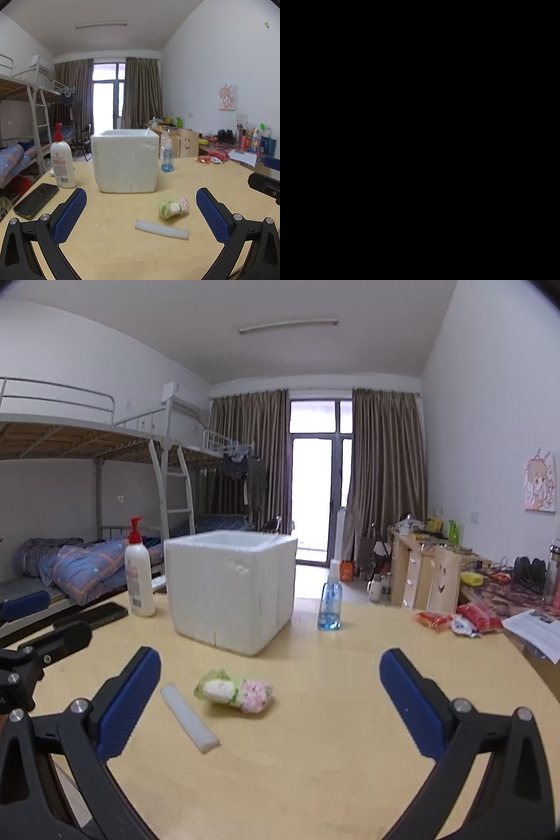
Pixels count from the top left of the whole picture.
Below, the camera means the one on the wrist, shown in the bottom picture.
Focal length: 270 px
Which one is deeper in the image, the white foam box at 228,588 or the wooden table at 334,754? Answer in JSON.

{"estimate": "white foam box"}

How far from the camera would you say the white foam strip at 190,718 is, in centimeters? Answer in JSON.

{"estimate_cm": 23}

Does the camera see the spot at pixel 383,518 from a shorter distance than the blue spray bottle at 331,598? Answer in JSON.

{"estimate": false}

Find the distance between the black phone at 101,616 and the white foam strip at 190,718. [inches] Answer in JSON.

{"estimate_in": 13}

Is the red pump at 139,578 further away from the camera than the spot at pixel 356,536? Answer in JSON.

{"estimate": false}

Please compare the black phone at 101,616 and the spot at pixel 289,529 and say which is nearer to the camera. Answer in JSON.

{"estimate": "black phone at 101,616"}

